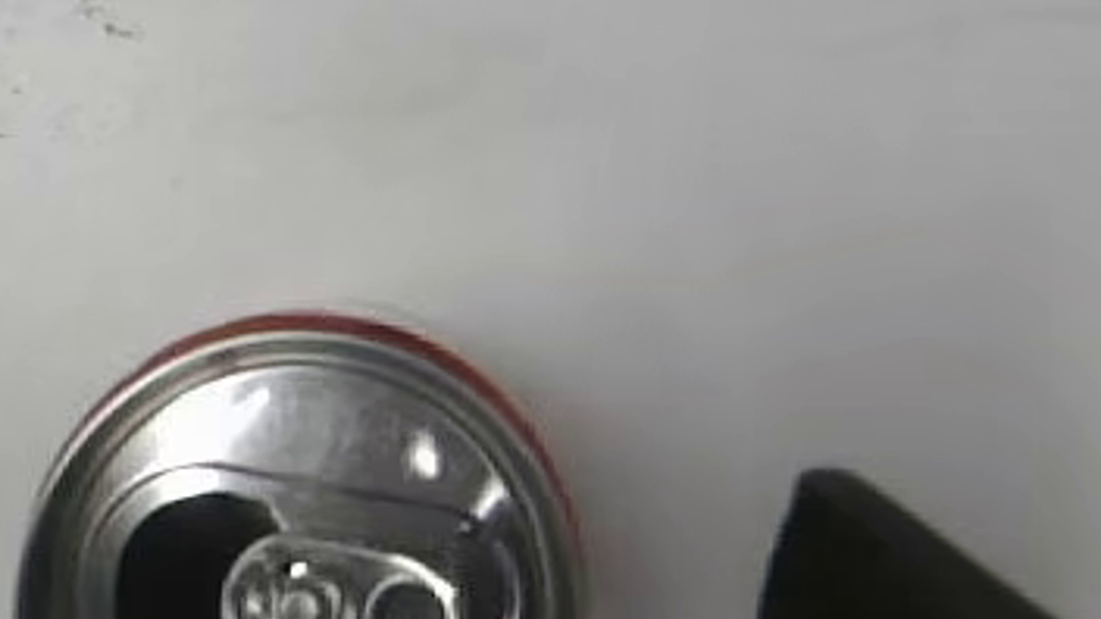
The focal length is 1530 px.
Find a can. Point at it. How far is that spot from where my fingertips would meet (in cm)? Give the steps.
Where the fingertips would meet: at (317, 612), depth ~ 12.1 cm
Can: at (301, 614), depth ~ 14.3 cm
Ahead = object depth - fingertip depth = 14.3 - 12.1 = 2.2 cm
Right of the fingertips ~ -0.2 cm
Down from the fingertips ~ 0.5 cm
Distance = sqrt(ahead**2 + right**2 + down**2) = sqrt(2.2**2 + (-0.2)**2 + 0.5**2) = 2.3 cm
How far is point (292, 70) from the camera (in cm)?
28.2
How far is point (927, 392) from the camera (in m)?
0.278
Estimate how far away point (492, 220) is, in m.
0.281
